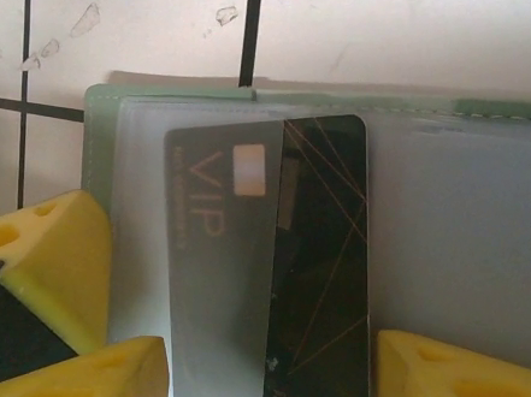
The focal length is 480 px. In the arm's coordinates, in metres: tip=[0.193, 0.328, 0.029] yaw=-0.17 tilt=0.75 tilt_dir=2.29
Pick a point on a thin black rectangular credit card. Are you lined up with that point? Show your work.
Thin black rectangular credit card: pixel (326, 276)
Spot straight below the gripper: (296, 345)
Gap right in the image ≈ 0.007 m
Gap up in the image ≈ 0.015 m
Image right, in the arm's axes = (cos(yaw), sin(yaw)) = (cos(-0.17), sin(-0.17)) = (0.986, -0.169)
Image up, in the arm's axes = (-sin(yaw), cos(yaw)) = (0.169, 0.986)
Move = gap right × image right + gap up × image up = 0.007 × (0.986, -0.169) + 0.015 × (0.169, 0.986) = (0.009, 0.014) m
Goal = tip + move = (0.193, 0.328) + (0.009, 0.014) = (0.202, 0.342) m
Length of the move = √(0.009² + 0.014²) = 0.017 m
Lined up (within 0.02 m)? 0.017 < 0.02, so yes
